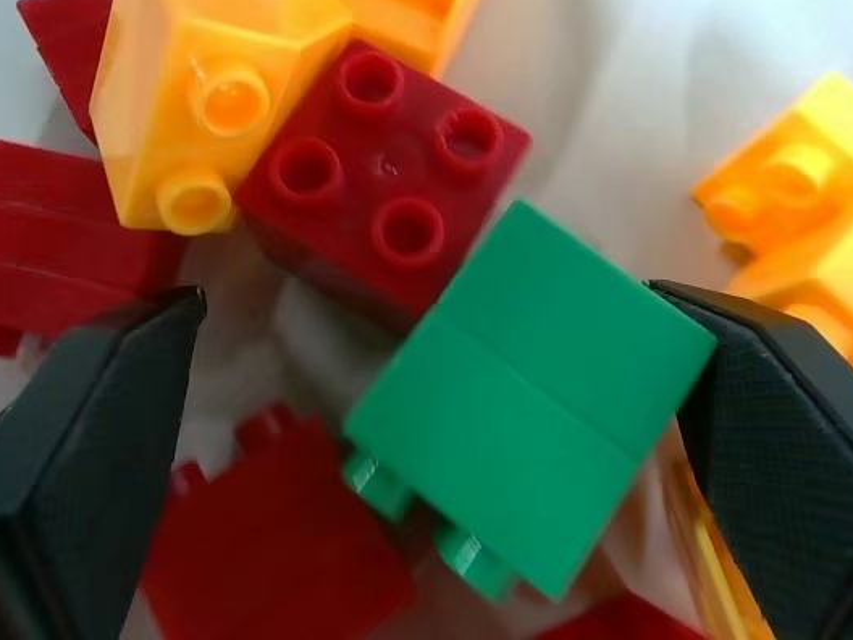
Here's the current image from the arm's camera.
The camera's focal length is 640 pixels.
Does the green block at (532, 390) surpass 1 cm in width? yes
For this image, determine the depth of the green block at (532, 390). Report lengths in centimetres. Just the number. 8.1
